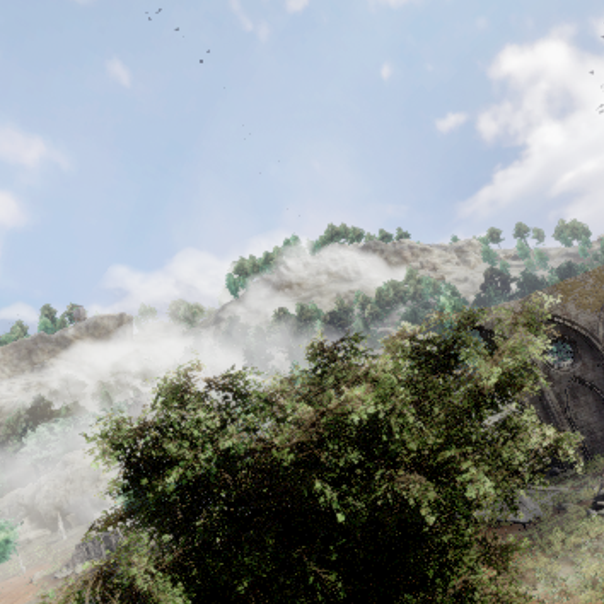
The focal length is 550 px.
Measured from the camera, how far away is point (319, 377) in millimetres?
16414

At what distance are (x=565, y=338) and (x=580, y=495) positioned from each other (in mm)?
9617

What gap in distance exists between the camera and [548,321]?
100 ft

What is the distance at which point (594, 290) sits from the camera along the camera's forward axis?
3009cm

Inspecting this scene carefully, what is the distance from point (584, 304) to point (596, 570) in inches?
662

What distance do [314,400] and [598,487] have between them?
1746 cm

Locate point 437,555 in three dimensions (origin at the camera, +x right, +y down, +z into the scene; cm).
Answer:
(221, 415, 857)

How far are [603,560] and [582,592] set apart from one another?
232cm

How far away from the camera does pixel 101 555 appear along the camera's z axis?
56.5 meters

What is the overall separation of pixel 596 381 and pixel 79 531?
75566 millimetres

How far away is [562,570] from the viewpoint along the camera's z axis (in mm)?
18081

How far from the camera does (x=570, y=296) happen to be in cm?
3038

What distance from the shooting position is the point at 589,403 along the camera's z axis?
29.1 m

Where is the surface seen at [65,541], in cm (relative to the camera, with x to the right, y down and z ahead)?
(-3248, 3346, 7583)

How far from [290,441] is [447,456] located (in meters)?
2.17

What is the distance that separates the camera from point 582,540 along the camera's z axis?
19.3 meters

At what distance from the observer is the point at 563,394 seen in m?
29.3

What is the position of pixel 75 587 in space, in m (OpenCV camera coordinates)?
(-2.62, 3.35, 6.36)
